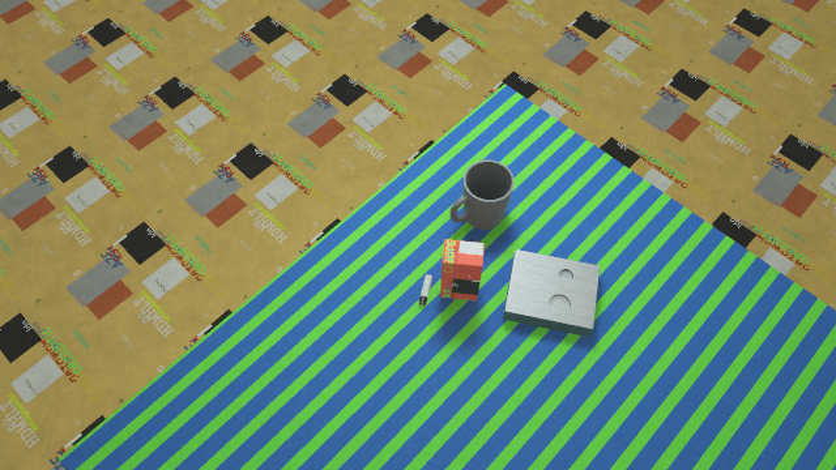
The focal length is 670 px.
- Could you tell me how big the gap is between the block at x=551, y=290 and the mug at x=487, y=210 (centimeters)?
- 5.4 cm
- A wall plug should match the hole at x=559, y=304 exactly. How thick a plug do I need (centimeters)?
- 2.9 cm
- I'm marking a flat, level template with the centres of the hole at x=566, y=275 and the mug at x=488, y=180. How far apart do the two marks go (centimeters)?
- 15.9 cm
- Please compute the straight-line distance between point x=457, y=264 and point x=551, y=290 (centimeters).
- 15.2 cm
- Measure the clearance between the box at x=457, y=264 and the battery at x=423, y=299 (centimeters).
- 1.3 cm
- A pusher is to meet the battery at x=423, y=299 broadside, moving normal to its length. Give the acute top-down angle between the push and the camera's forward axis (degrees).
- 77°
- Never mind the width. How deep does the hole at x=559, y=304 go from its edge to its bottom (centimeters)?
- 0.4 cm
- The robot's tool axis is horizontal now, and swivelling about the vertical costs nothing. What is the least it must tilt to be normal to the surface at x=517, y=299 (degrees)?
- 90°
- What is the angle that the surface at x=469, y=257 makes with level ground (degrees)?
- 2°
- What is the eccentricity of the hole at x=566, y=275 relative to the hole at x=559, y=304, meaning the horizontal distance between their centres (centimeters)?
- 4.5 cm
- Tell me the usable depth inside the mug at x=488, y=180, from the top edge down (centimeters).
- 8.0 cm
